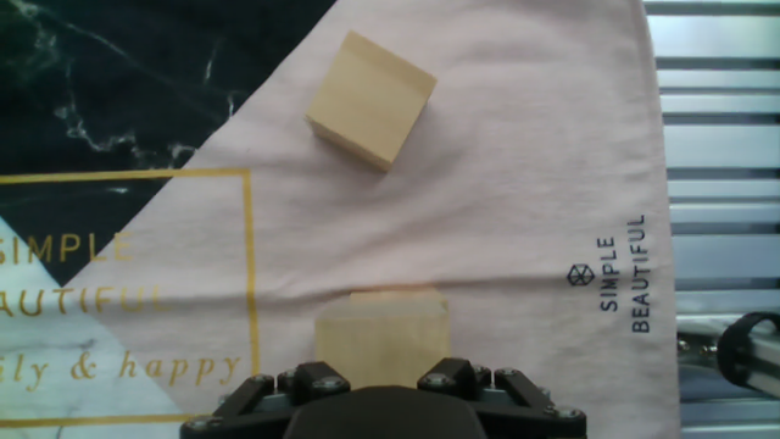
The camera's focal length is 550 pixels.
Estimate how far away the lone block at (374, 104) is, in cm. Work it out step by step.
Real size ≈ 5.8 cm
Endpoints: (326, 78), (413, 125)
Size in pixels = sqrt((413 - 326)^2 + (125 - 78)^2) = 99 px
Depth = focal length * real size / size in pixels = 550 * 5.8 / 99 = 32.2 cm
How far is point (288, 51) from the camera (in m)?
0.383
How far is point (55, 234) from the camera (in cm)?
37.4
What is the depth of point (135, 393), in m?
0.375
